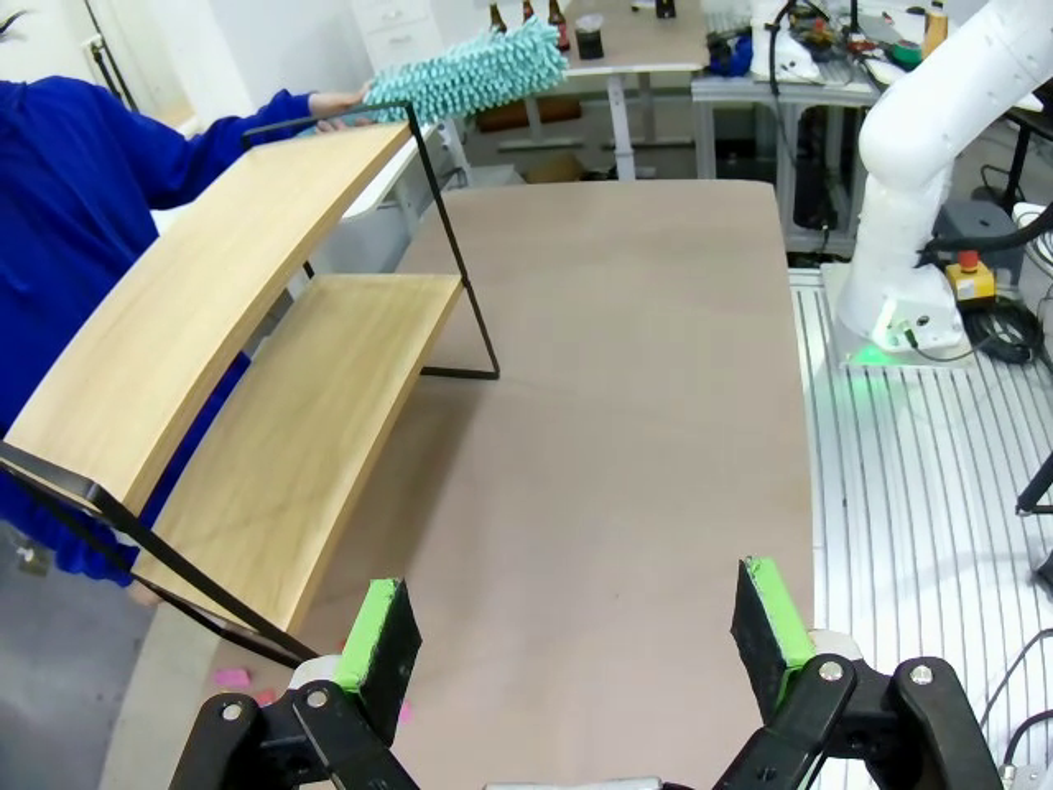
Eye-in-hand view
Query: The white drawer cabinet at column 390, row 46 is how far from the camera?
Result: 1749 mm.
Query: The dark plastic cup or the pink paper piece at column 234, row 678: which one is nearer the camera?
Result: The pink paper piece.
